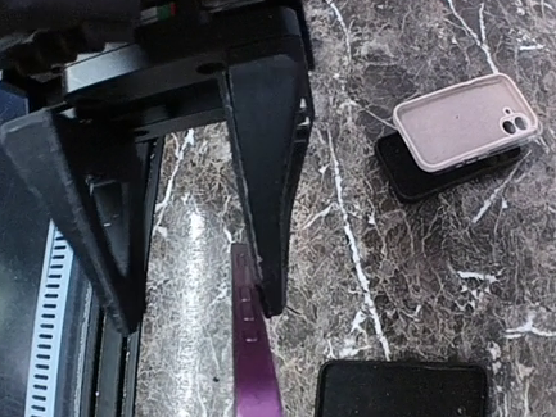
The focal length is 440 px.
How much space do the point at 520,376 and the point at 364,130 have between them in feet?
0.94

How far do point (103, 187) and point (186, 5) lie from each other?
6.7 cm

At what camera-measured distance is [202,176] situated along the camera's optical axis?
453 mm

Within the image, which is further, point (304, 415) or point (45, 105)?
point (304, 415)

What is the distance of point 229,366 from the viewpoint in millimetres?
371

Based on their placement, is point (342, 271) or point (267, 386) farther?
point (342, 271)

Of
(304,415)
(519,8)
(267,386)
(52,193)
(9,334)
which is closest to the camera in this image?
(267,386)

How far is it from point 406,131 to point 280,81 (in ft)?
1.07

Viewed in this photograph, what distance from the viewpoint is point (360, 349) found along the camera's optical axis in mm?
366

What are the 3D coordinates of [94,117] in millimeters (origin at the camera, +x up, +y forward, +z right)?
(31, 135, -60)

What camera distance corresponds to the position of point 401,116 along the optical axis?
0.42 metres

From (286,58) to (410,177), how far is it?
12.82 inches

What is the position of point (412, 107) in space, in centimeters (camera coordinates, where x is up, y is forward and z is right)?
(10.2, 42.2, 13.6)

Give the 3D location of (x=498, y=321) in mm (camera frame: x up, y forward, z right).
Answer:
(-99, 359, 203)

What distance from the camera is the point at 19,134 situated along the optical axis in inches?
4.49

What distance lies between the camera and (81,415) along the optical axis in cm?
36.2

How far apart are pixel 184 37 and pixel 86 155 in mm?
48

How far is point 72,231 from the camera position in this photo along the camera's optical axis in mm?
121

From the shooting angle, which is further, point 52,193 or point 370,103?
point 370,103

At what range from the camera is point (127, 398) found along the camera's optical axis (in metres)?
0.37

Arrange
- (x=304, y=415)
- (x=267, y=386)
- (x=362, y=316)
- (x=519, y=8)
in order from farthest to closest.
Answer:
1. (x=519, y=8)
2. (x=362, y=316)
3. (x=304, y=415)
4. (x=267, y=386)

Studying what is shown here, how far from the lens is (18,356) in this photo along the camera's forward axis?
1.283ft

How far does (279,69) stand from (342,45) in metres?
0.43
